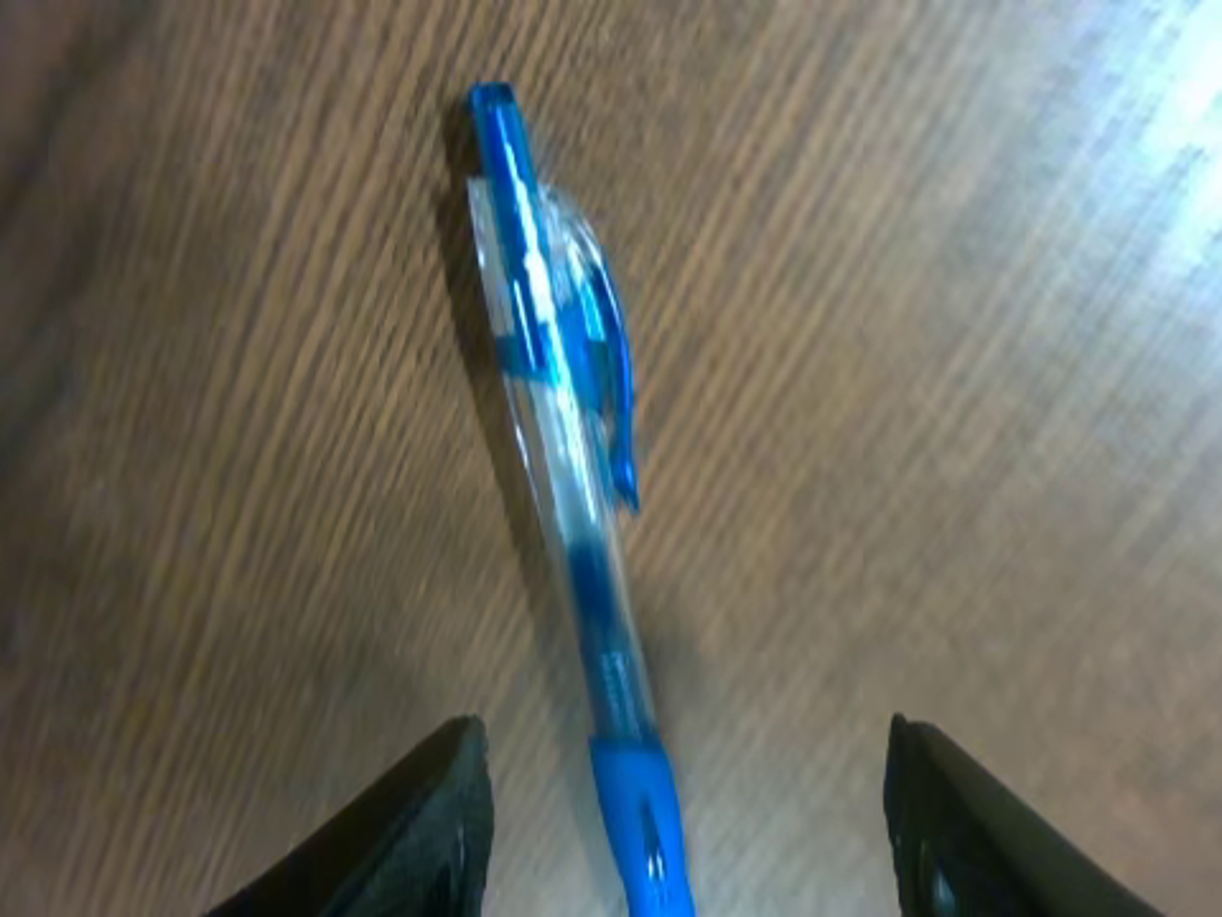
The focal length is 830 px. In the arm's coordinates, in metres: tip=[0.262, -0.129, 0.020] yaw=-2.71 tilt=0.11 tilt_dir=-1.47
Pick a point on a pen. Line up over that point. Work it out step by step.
Pen: at (543, 271)
Spot straight below the gripper: (685, 617)
Offset right in the image ≈ -0.017 m
Offset up in the image ≈ 0.052 m
Image right, in the arm's axes = (cos(yaw), sin(yaw)) = (cos(-2.71), sin(-2.71)) = (-0.908, -0.418)
Image up, in the arm's axes = (-sin(yaw), cos(yaw)) = (0.418, -0.908)
Move = offset right * image right + offset up * image up = -0.017 * (-0.908, -0.418) + 0.052 * (0.418, -0.908) = (0.037, -0.040) m
New position = tip + move = (0.262, -0.129) + (0.037, -0.040) = (0.299, -0.169) m
Length of the move = sqrt(0.037^2 + (-0.040)^2) = 0.054 m
Lined up already (within 0.02 m)? 0.054 >= 0.02, so no
